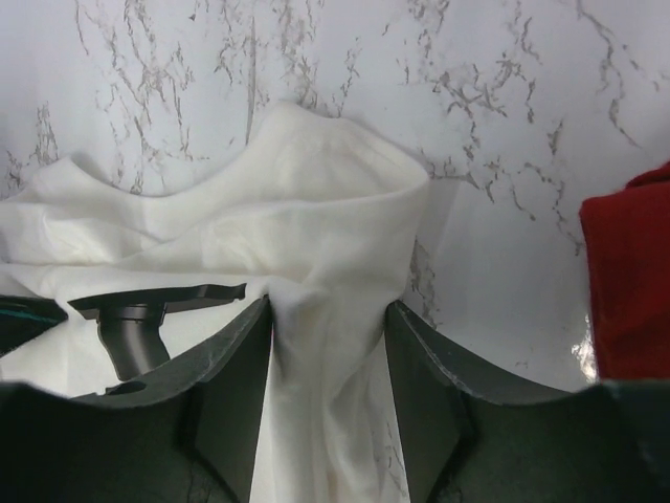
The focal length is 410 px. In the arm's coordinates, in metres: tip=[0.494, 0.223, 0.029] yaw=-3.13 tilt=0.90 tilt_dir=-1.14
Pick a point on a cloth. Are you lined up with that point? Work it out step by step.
Cloth: pixel (310, 217)
Going straight down, the gripper lands at: (327, 309)
Gap right in the image ≈ -0.006 m
Gap up in the image ≈ 0.034 m
Image right, in the arm's axes = (cos(yaw), sin(yaw)) = (cos(-3.13), sin(-3.13)) = (-1.000, -0.012)
Image up, in the arm's axes = (-sin(yaw), cos(yaw)) = (0.012, -1.000)
Move = gap right × image right + gap up × image up = -0.006 × (-1.000, -0.012) + 0.034 × (0.012, -1.000) = (0.006, -0.034) m
New position = tip + move = (0.494, 0.223) + (0.006, -0.034) = (0.500, 0.189) m
Length of the move = √(0.006² + (-0.034)²) = 0.035 m
Lined up (within 0.02 m)? 0.035 ≥ 0.02, so no
